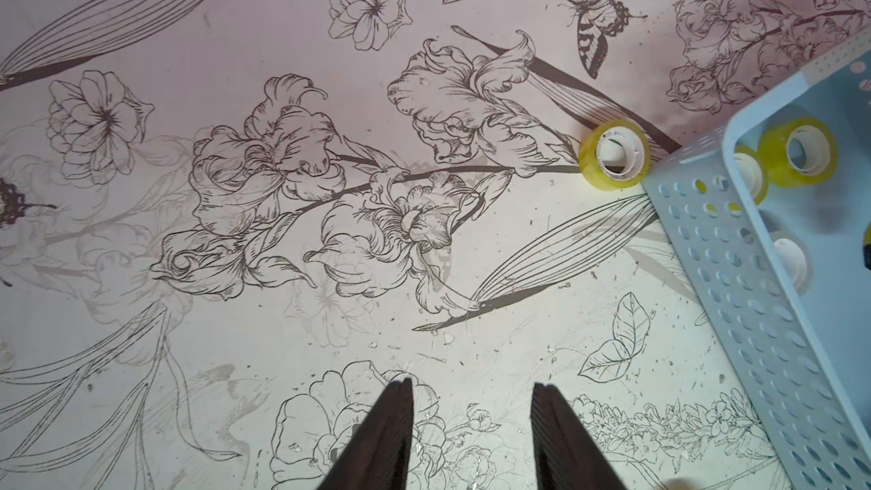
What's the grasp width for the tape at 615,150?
about 1.9 in
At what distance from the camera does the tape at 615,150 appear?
about 10.0 in
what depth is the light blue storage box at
about 10.7 in
